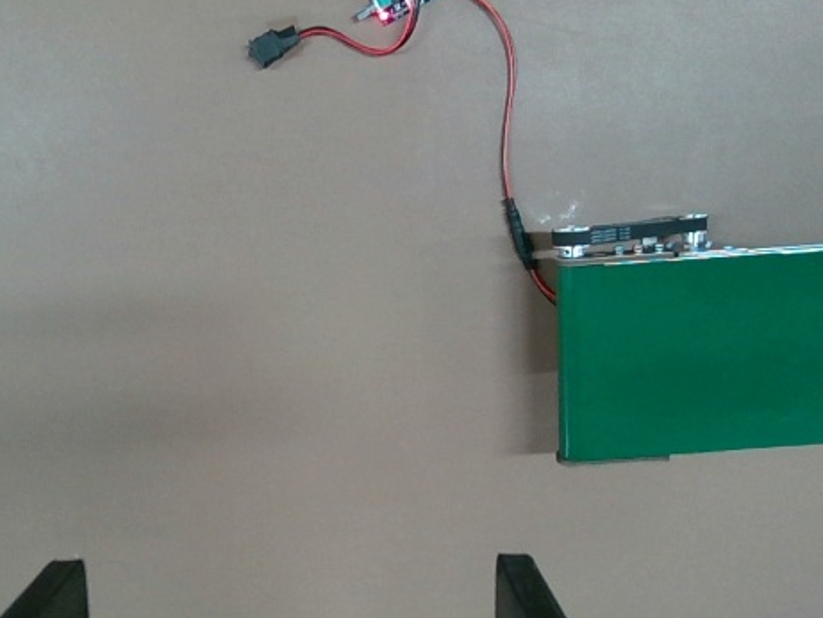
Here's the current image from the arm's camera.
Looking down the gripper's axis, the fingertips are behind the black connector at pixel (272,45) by 0.374 meters.
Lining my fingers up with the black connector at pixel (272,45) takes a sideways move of 0.041 meters left.
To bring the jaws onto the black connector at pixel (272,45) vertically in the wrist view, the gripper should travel 0.229 meters up.
